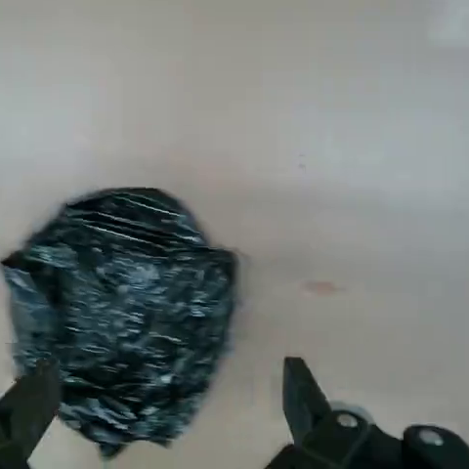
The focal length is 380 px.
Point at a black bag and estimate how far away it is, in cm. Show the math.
Location: (125, 303)
Edges: (46, 224), (202, 397)
Size in pixels = sqrt((202 - 46)**2 + (397 - 224)**2) = 233 px
Physical size ~ 33.2 cm
Depth = focal length * physical size / size in pixels = 380 * 33.2 / 233 = 54.1 cm
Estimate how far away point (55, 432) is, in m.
0.614
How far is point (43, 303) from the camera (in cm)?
53.1
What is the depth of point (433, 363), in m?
0.641
